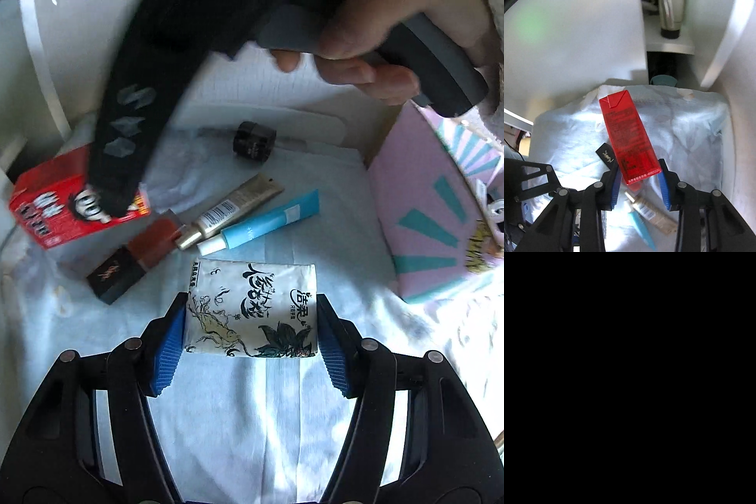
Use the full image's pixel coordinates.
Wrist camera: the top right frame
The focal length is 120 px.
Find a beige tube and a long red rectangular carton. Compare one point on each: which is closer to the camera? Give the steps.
Beige tube: pixel (651, 215), depth ≈ 14.7 cm
Long red rectangular carton: pixel (629, 139), depth ≈ 10.9 cm
Comparison: 10.9 < 14.7
Closer: long red rectangular carton
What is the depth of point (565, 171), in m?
0.183
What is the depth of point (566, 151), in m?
0.189
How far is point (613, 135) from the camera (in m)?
0.112
